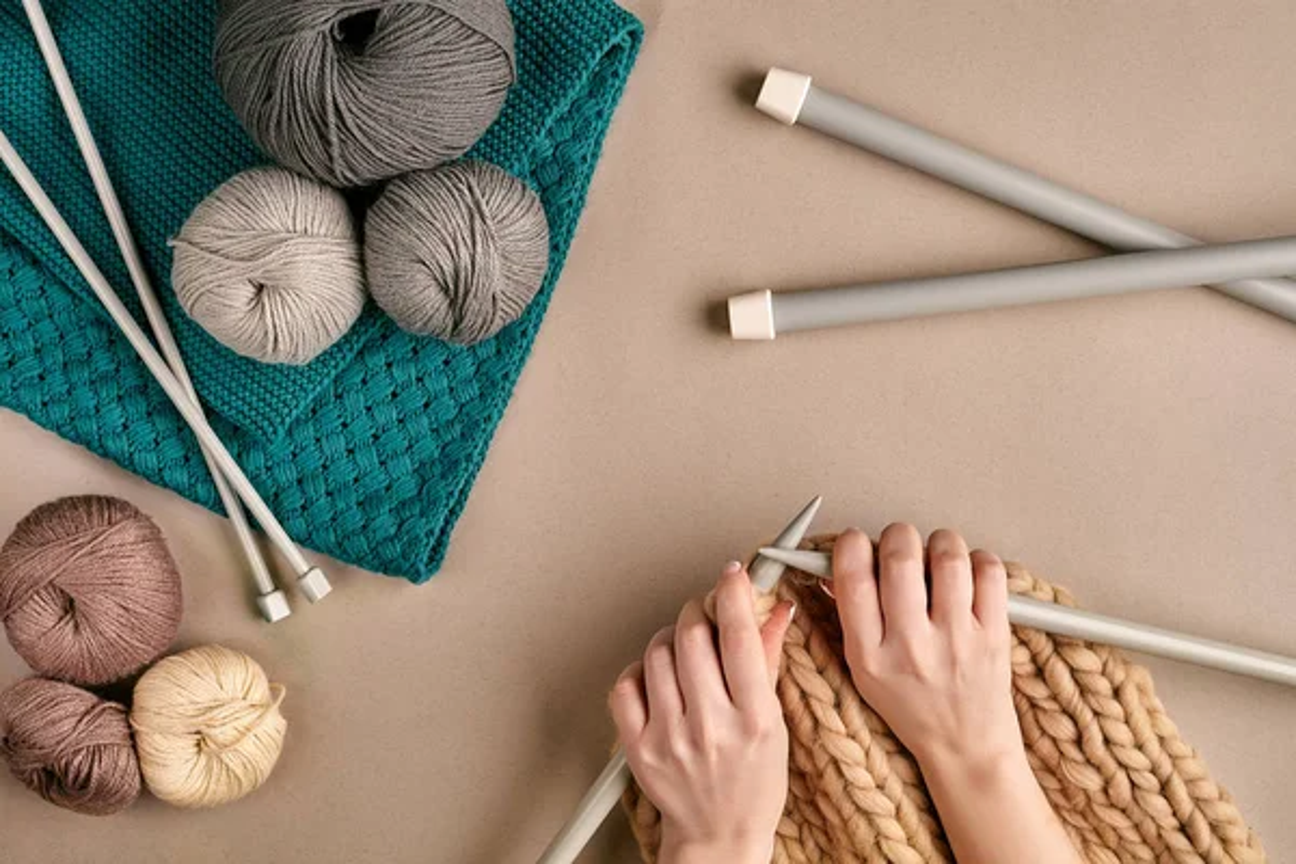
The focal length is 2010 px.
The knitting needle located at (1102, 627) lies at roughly 0.953 meters from the camera.
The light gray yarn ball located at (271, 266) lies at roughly 0.935 meters from the camera.
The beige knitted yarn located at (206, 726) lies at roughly 0.977 meters from the camera.
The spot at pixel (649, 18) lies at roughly 1.035 meters from the camera.
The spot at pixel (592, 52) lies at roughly 0.999 meters from the camera.
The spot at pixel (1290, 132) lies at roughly 1.015 meters from the camera.
